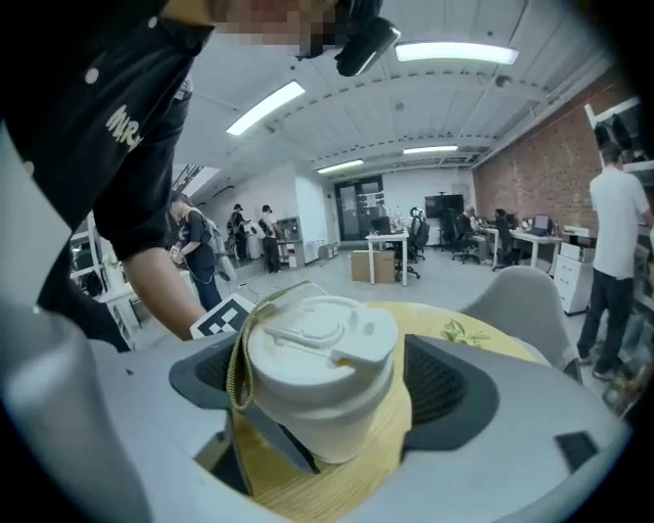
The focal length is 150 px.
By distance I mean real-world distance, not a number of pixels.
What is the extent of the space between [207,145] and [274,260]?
2.95 metres

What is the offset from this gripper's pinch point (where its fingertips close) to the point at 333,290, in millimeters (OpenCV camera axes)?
(165, 471, 2391)

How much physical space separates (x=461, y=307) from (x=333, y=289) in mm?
1845

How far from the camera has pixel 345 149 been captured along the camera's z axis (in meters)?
3.48

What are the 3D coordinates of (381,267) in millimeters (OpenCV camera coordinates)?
(947, 142, 2462)

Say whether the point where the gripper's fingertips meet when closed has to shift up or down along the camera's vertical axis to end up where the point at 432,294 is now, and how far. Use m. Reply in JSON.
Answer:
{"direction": "down", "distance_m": 0.454}

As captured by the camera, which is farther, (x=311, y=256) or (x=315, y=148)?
(x=311, y=256)

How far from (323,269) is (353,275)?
3.532 ft

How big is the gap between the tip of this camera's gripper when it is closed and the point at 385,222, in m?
2.44

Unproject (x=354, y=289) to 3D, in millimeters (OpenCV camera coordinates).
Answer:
(483, 499, 2438)

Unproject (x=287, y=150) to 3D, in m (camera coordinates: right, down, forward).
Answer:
(-0.866, -2.584, 3.248)

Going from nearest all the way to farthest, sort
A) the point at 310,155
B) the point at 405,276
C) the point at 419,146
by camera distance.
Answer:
the point at 405,276 → the point at 419,146 → the point at 310,155

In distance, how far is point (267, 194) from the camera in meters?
4.18

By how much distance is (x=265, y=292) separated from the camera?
2683 mm

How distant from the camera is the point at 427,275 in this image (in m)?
2.55

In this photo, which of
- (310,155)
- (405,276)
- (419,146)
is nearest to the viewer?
(405,276)

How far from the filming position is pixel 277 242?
3.86m

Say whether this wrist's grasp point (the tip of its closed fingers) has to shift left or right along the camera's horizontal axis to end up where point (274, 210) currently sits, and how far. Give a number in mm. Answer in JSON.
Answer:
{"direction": "left", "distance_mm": 1393}

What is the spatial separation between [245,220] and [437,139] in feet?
18.87

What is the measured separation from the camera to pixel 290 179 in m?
3.79

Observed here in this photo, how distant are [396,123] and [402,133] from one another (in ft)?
1.48

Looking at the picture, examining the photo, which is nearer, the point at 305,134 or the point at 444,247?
the point at 305,134

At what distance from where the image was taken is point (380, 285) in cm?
246.0

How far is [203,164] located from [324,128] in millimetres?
2927

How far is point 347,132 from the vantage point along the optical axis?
105.99 inches

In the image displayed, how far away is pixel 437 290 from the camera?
1.97 metres

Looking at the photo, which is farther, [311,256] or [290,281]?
[311,256]
